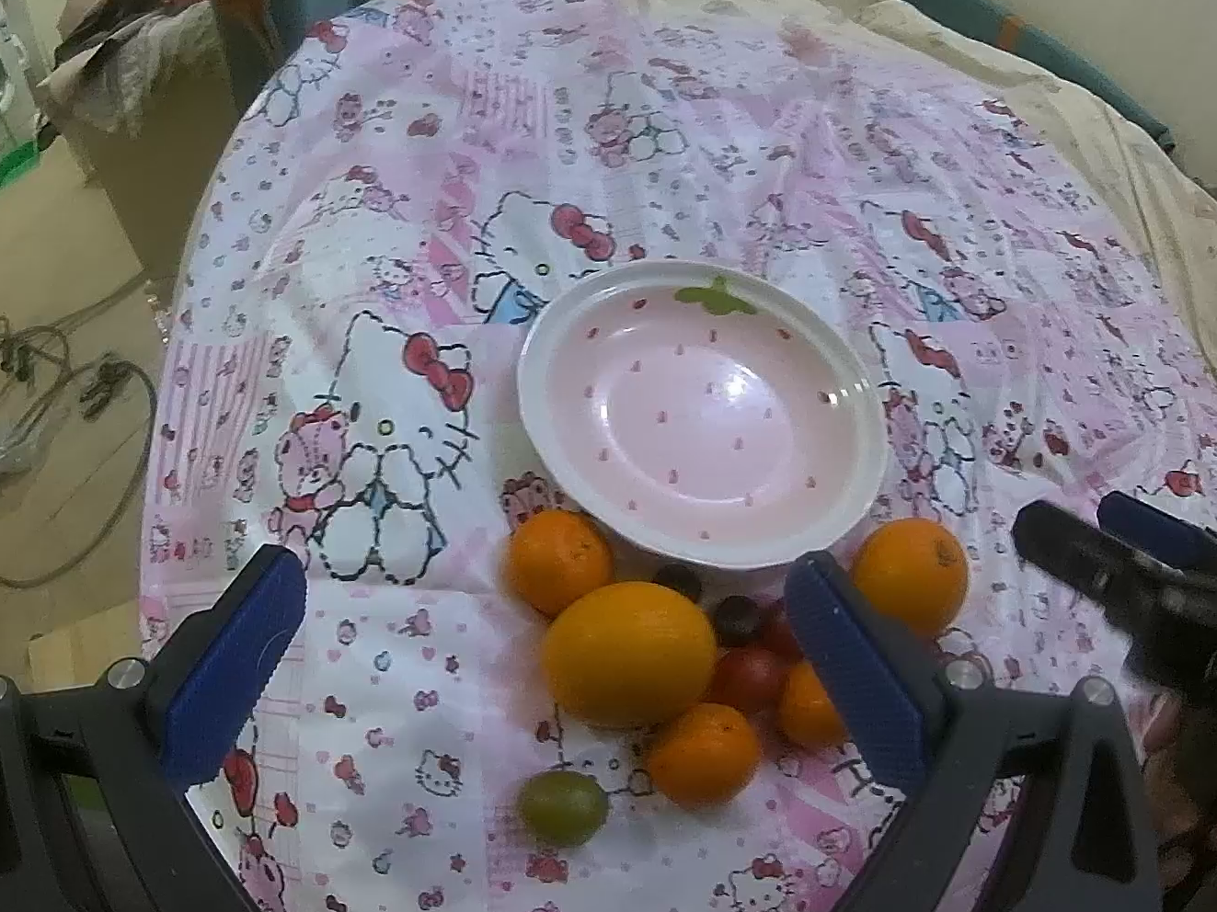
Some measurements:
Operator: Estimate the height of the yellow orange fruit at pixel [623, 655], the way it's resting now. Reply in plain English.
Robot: The yellow orange fruit at pixel [623, 655] rises 3.4cm from the bed.
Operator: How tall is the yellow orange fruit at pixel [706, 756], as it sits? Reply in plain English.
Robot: As it sits, the yellow orange fruit at pixel [706, 756] is 2.2cm tall.
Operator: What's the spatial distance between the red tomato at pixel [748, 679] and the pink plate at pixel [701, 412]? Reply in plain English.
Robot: Measured point to point, the red tomato at pixel [748, 679] and the pink plate at pixel [701, 412] are 14.7cm apart.
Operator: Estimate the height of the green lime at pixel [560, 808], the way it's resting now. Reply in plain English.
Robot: The green lime at pixel [560, 808] stands 1.6cm high.
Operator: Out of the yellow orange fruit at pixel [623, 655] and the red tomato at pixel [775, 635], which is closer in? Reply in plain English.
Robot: Comparing the yellow orange fruit at pixel [623, 655] and the red tomato at pixel [775, 635], the smaller distance from the camera belongs to the yellow orange fruit.
